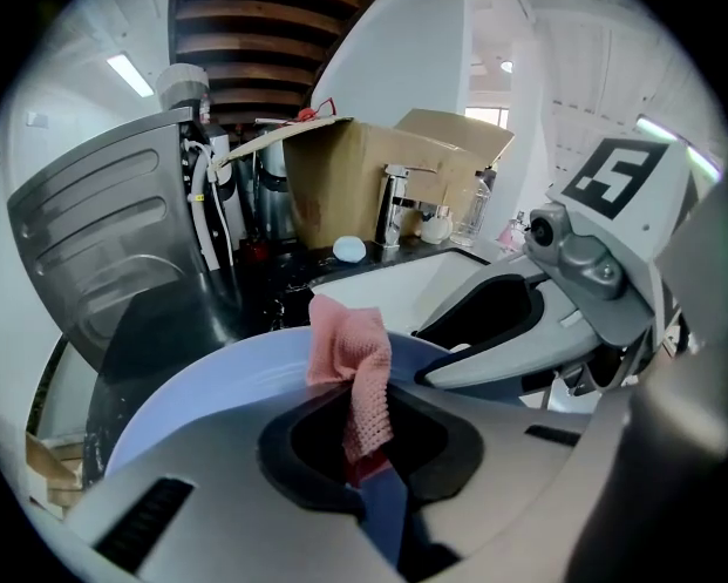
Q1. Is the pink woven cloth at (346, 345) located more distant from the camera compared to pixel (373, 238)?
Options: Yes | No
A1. No

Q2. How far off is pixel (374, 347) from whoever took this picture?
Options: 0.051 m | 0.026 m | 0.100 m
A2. 0.100 m

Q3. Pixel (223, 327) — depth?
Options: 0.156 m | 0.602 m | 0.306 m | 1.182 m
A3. 0.156 m

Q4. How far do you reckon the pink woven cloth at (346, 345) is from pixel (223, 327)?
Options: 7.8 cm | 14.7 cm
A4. 14.7 cm

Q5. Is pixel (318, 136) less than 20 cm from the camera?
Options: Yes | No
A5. No

